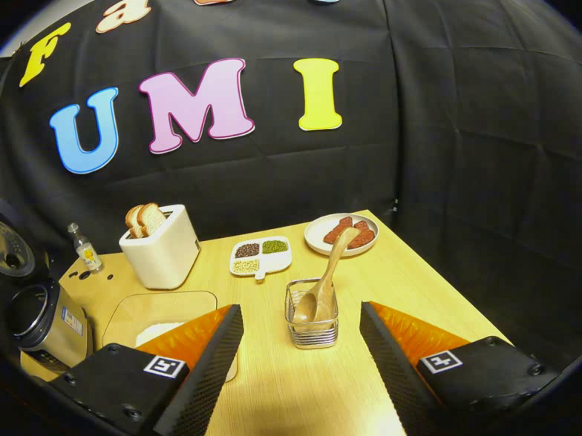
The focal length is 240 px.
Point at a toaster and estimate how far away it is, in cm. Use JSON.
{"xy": [161, 253], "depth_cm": 45.1}
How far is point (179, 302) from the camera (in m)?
0.349
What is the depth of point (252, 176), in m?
0.779
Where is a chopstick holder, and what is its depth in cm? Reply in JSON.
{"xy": [312, 316], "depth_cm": 32.3}
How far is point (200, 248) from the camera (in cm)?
65.3
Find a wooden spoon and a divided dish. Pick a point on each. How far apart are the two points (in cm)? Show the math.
Wooden spoon: at (324, 279), depth ≈ 32.8 cm
Divided dish: at (262, 256), depth ≈ 58.1 cm
Offset across the image ≈ 13.0 cm
Depth offset = 58.1 − 32.8 = 25.3 cm
Straight-line distance = √(offset across the image² + depth offset²) = √(13.0² + 25.3²) = 28.4 cm
